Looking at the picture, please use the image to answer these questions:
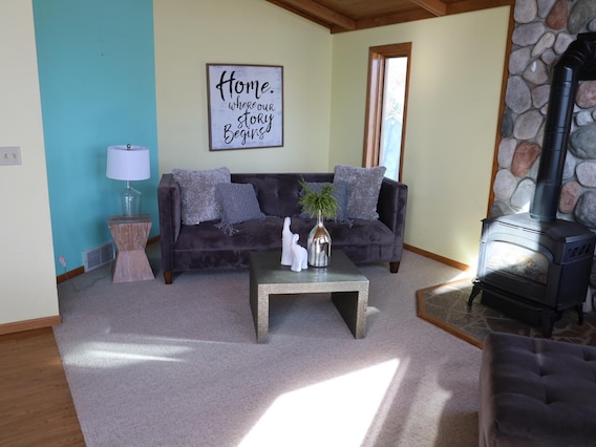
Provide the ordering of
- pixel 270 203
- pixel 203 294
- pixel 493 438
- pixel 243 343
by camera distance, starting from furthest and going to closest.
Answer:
pixel 270 203, pixel 203 294, pixel 243 343, pixel 493 438

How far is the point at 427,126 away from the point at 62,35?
10.8ft

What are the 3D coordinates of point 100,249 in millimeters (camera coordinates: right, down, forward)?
(-1760, 229, 4578)

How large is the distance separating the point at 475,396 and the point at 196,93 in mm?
4014

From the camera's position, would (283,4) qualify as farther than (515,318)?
Yes

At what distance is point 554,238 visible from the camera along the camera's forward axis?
3.25m

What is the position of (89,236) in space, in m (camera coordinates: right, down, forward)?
(-1.82, 0.11, 4.50)

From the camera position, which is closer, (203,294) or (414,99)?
(203,294)

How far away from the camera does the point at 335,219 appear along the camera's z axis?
4.53 m

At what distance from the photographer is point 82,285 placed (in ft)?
13.5

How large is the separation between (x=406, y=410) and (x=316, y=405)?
45 centimetres

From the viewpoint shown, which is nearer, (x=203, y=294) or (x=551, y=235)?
(x=551, y=235)

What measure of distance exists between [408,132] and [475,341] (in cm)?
253

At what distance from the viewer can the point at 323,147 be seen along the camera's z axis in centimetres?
646

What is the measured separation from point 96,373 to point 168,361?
0.39m

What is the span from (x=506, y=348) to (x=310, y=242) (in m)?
1.45

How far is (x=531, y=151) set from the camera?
4.02 m

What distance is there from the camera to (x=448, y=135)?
15.6ft

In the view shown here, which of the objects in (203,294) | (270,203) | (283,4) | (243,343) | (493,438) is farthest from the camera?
(283,4)

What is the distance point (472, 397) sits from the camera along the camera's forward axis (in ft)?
8.85

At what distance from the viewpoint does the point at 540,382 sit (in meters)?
2.03

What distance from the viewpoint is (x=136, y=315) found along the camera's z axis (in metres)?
3.60

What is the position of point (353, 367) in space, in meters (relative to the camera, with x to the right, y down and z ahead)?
(0.32, 0.84, 2.97)
